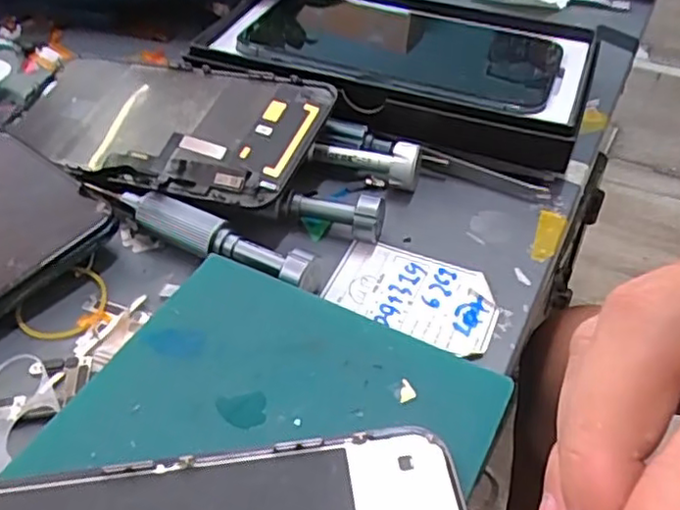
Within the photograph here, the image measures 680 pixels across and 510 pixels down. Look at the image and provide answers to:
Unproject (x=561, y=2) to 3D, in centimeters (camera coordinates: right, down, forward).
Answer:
(13.4, -15.2, 39.9)

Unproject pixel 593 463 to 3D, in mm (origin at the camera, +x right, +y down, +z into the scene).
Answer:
(51, 42, 134)

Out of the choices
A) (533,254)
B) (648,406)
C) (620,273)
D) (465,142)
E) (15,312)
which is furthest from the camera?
(620,273)

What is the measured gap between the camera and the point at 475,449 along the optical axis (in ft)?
0.573

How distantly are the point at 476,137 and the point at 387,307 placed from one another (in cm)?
9.0

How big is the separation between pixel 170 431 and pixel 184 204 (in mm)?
97

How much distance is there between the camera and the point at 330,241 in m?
0.255

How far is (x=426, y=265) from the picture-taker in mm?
246

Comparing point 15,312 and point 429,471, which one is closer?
point 429,471

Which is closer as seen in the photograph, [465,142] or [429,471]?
[429,471]

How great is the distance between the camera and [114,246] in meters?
0.254

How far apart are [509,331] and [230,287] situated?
95mm

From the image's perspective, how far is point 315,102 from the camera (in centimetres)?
27.0

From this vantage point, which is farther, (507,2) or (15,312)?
(507,2)

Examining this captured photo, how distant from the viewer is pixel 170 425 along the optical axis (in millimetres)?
180

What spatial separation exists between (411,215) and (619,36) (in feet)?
0.678

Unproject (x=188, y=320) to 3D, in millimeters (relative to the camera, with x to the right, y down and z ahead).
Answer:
(-47, 20, 206)

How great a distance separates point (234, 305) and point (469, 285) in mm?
84

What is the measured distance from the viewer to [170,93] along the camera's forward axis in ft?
0.952

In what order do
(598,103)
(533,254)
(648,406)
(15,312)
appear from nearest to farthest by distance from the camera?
1. (648,406)
2. (15,312)
3. (533,254)
4. (598,103)

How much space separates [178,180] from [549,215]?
14.6 centimetres

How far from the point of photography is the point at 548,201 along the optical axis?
27.0 centimetres

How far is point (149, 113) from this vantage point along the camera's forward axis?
0.936ft
